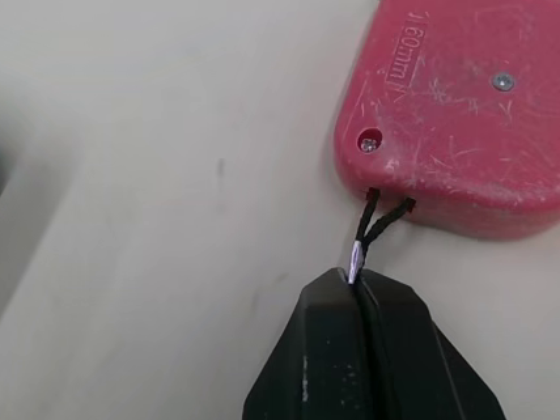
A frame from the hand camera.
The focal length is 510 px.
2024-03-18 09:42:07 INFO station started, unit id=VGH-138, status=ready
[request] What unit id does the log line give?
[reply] VGH-138
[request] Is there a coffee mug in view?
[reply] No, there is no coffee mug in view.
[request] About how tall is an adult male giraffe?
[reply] about 5 to 5.5 metres
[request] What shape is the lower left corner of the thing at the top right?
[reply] The corner is smoothly rounded.
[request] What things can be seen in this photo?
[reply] pinkish-red plastic case, screws, black cord, dark gripper, pale surface
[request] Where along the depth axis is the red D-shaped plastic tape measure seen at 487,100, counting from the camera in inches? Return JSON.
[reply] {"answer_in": 3.9}
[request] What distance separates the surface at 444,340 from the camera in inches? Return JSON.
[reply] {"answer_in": 3.0}
